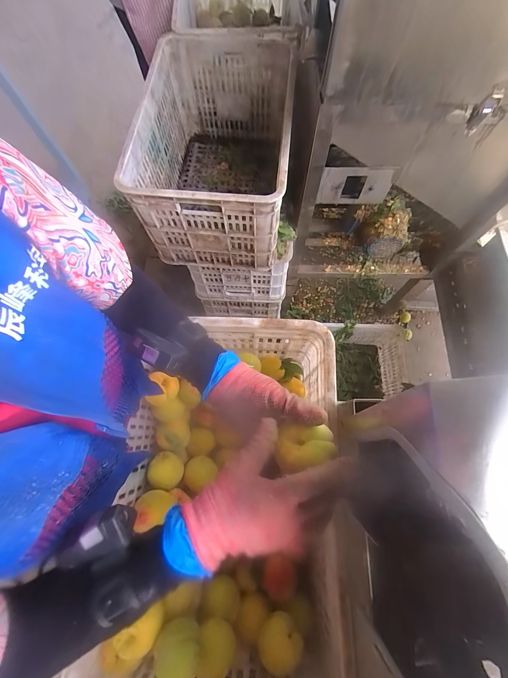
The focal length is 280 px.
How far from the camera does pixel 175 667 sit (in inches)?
13.83

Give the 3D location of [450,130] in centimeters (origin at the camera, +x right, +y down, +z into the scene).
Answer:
(43.4, -46.0, 61.5)

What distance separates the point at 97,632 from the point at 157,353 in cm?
25.1

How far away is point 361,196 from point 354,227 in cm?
29.4

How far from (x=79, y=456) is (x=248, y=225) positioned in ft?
1.842

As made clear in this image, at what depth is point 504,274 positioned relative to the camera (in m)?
1.037

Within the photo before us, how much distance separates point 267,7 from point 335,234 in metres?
0.820

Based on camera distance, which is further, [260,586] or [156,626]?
[260,586]

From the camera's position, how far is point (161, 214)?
64.5 cm

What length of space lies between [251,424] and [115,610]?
0.640 ft

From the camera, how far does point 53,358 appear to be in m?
0.210

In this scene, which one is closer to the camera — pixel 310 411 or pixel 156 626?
pixel 310 411

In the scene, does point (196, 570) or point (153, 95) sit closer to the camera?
point (196, 570)

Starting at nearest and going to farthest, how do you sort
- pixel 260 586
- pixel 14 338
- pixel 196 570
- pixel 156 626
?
pixel 14 338 < pixel 196 570 < pixel 156 626 < pixel 260 586

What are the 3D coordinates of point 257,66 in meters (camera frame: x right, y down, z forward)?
(0.009, -0.716, 0.733)

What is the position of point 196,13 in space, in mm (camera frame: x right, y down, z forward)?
(-201, -1132, 968)

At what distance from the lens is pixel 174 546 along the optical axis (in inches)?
9.77

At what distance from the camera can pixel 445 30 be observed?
62.7 centimetres

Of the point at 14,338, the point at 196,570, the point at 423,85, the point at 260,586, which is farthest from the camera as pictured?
the point at 423,85

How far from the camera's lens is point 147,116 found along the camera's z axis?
2.142ft

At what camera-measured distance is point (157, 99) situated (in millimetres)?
686

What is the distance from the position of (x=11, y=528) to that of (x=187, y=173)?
0.979 meters

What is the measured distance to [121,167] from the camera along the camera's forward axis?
58.8 cm
